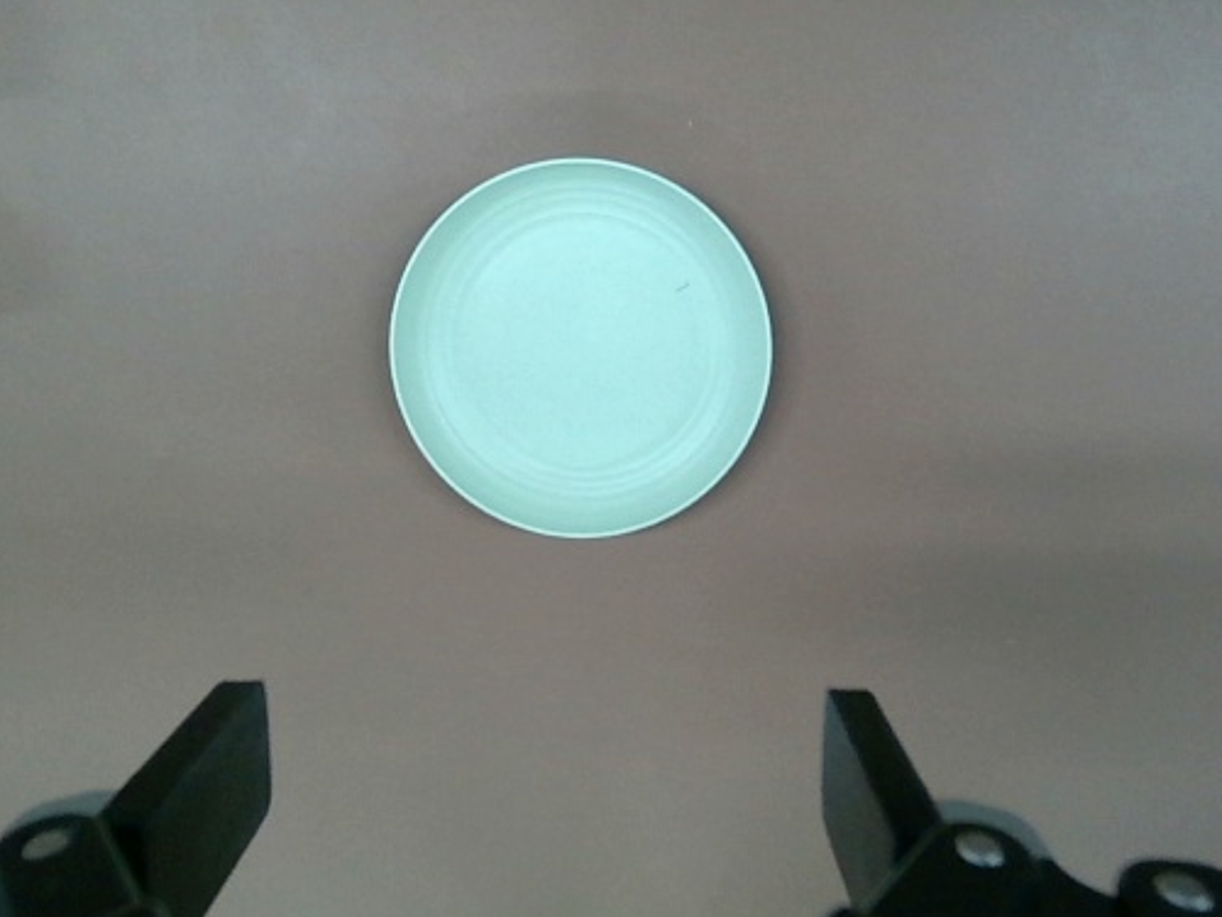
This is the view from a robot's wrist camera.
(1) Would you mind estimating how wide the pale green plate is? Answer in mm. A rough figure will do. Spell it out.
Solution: Two hundred twenty-eight millimetres.
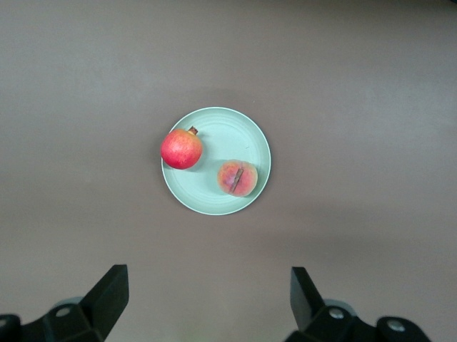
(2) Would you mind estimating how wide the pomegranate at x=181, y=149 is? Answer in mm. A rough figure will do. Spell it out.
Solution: Eighty millimetres.
